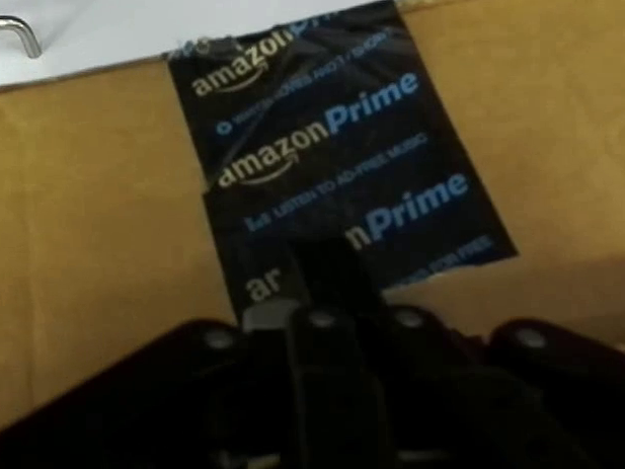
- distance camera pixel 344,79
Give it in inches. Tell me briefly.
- The range from the camera to pixel 344,79 is 7.7 inches.
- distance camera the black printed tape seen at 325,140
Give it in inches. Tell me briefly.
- The range from the camera to the black printed tape seen at 325,140 is 7.3 inches.
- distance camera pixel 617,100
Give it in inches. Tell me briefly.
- The range from the camera to pixel 617,100 is 7.6 inches.
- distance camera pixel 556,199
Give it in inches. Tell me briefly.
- The range from the camera to pixel 556,199 is 7.1 inches.
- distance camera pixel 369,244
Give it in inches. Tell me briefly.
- The range from the camera to pixel 369,244 is 6.8 inches.
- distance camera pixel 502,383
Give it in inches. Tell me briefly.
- The range from the camera to pixel 502,383 is 4.3 inches.
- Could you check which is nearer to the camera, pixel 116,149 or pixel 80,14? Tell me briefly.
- Checking pixel 116,149 against pixel 80,14, the one with less depth is pixel 116,149.
